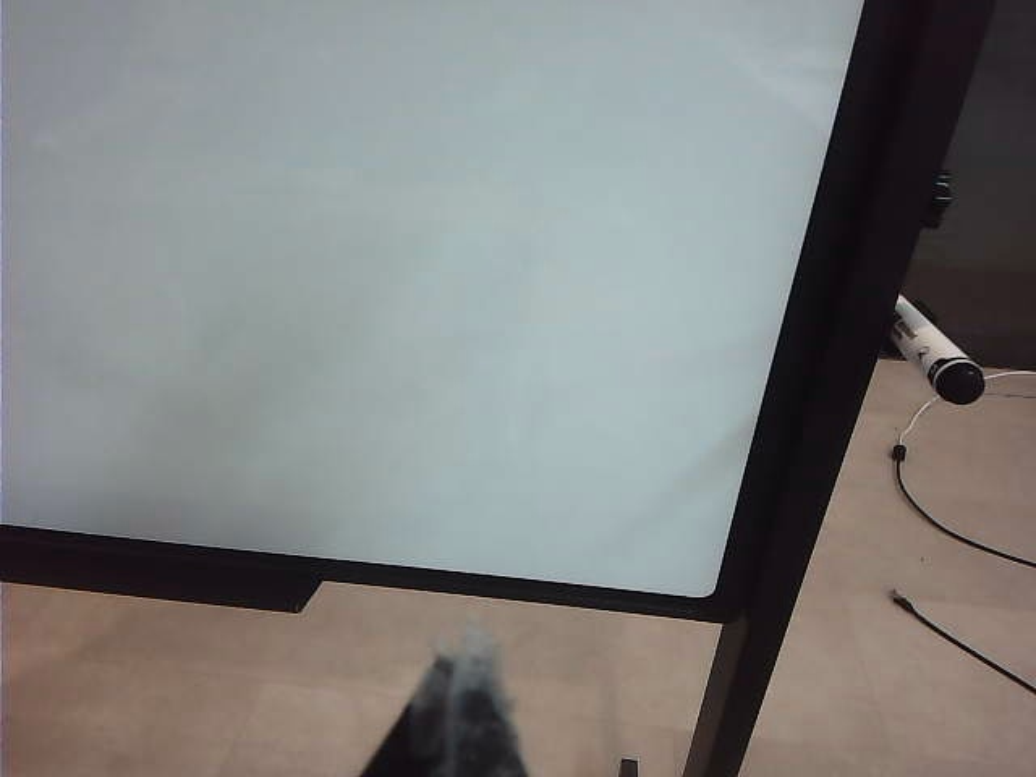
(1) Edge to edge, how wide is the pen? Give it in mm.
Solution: 15
